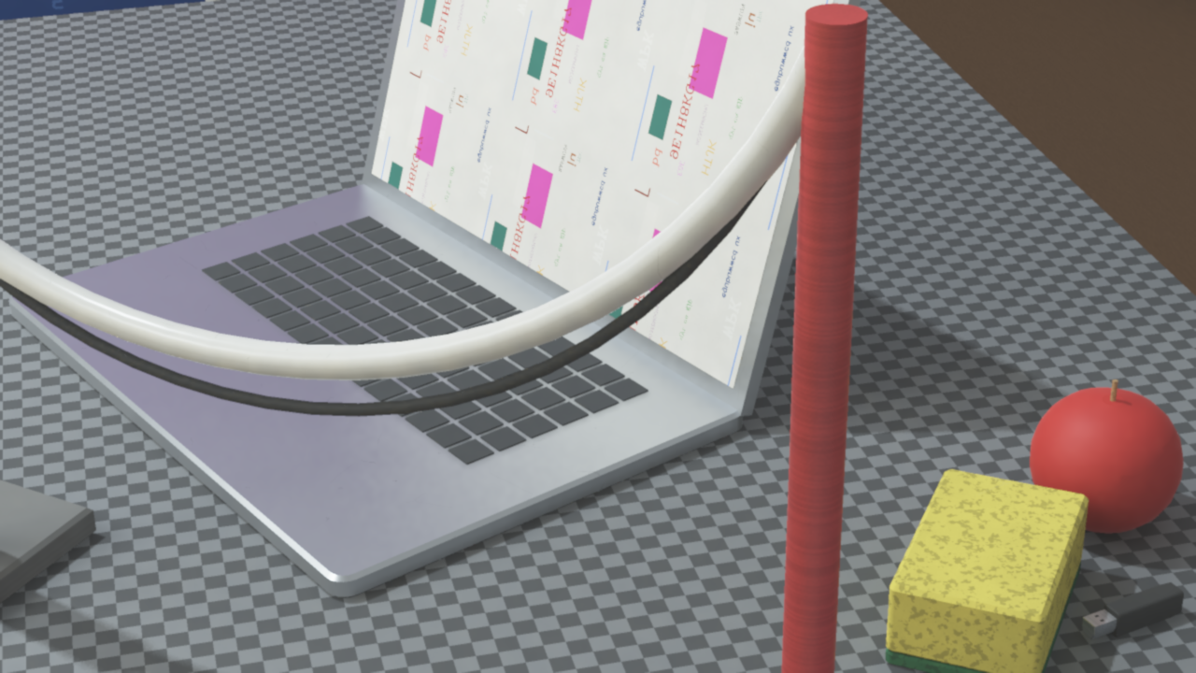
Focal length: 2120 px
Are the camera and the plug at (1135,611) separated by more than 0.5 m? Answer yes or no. yes
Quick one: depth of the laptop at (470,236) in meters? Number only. 1.216
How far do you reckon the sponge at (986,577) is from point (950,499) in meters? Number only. 0.059
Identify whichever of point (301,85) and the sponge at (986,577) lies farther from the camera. point (301,85)
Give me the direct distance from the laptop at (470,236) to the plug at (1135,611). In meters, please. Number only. 0.468
